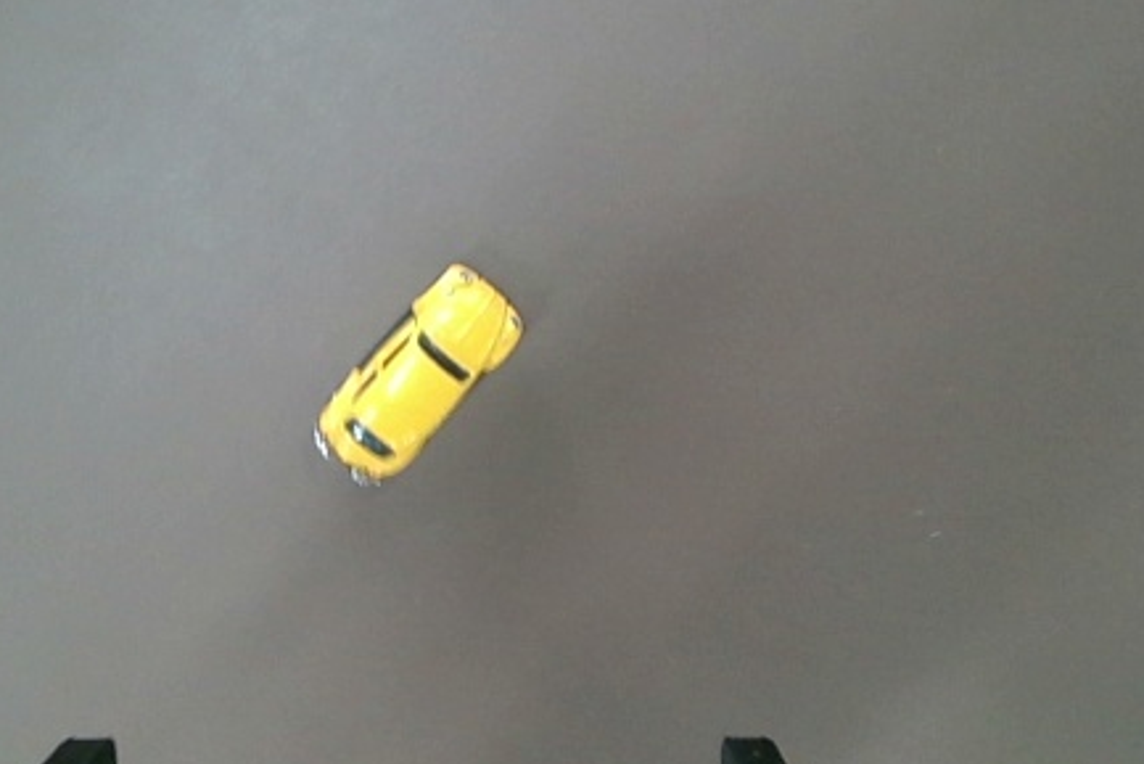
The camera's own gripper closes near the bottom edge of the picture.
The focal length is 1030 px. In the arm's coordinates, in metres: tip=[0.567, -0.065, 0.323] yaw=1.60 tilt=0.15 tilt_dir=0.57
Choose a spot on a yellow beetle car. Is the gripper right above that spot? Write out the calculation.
Yellow beetle car: pixel (458, 334)
Where the gripper would land: (409, 365)
Offset right in the picture ≈ 0.022 m
Offset up in the picture ≈ 0.012 m
Picture right, in the arm's axes = (cos(yaw), sin(yaw)) = (cos(1.60), sin(1.60)) = (-0.029, 1.000)
Picture up, in the arm's axes = (-sin(yaw), cos(yaw)) = (-1.000, -0.029)
Move = offset right · picture right + offset up · picture up = 0.022 · (-0.029, 1.000) + 0.012 · (-1.000, -0.029) = (-0.013, 0.022) m
New position = tip + move = (0.567, -0.065) + (-0.013, 0.022) = (0.554, -0.043) m
Distance to move = √((-0.013)² + 0.022²) = 0.026 m
Lined up (within 0.02 m)? 0.026 ≥ 0.02, so no
